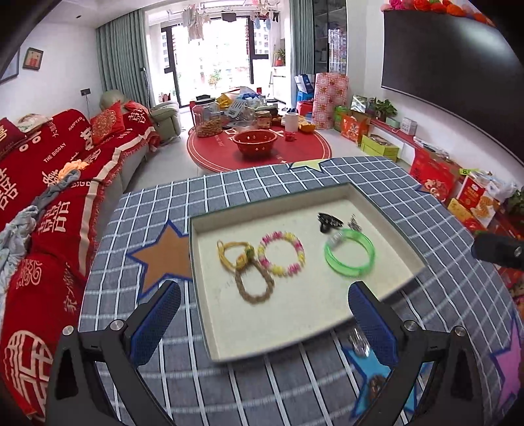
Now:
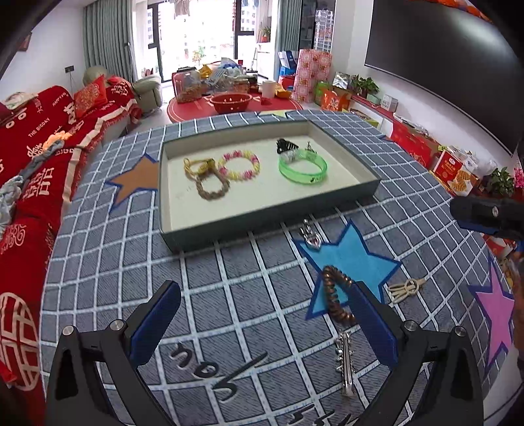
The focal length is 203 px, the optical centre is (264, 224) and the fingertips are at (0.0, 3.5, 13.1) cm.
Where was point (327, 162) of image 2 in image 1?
[373, 242]
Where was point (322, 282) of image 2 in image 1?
[366, 387]
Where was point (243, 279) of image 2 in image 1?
[295, 393]
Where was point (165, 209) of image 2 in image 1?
[206, 320]
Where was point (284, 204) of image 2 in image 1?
[339, 323]
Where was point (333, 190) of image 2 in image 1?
[387, 294]
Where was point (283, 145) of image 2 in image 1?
[326, 221]
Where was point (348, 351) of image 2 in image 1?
out of view
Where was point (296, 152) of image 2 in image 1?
[341, 233]
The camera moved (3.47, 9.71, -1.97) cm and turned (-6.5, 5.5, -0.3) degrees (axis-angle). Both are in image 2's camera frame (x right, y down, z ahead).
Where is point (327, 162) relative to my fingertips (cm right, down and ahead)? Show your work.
Match in image 1: (373, 242)
Lens distortion: too large to triangulate
Depth: about 32.6 cm
Right of the camera: about 10.9 cm
Down from the camera: about -10.7 cm
From the fingertips = (right, down, depth) - fingertips = (10.9, -10.7, 32.6) - (0.0, 3.5, 13.1) = (10.9, -14.2, 19.5) cm
Is that point where the fingertips would close? no
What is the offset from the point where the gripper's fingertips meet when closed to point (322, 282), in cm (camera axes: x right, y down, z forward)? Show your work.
Match in image 1: (366, 387)
Lens distortion: too large to triangulate
Depth: about 18.8 cm
Right of the camera: about 5.7 cm
Down from the camera: about 5.7 cm
From the fingertips = (right, down, depth) - fingertips = (5.7, 5.7, 18.8) - (0.0, 3.5, 13.1) = (5.7, 2.2, 5.7) cm
Is that point where the fingertips would close? no
